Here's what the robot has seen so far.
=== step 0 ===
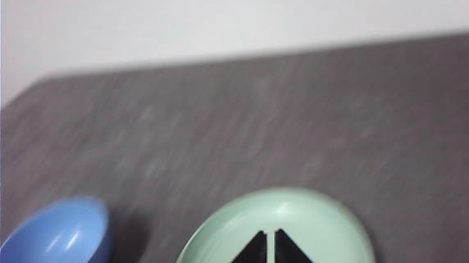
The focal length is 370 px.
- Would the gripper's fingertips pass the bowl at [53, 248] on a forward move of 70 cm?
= Yes
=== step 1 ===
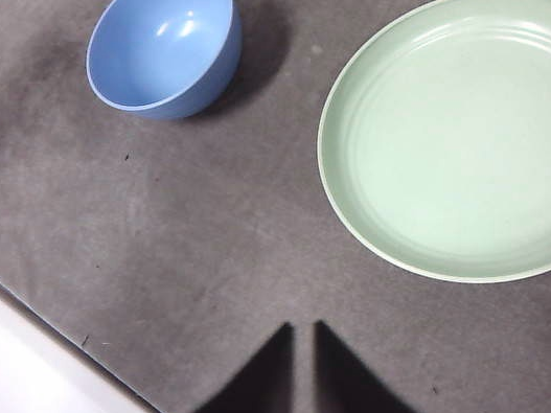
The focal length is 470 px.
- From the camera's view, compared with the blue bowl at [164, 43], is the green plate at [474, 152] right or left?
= right
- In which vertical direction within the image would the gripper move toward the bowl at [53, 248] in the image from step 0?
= down
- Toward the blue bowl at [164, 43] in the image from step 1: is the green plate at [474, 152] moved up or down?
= up
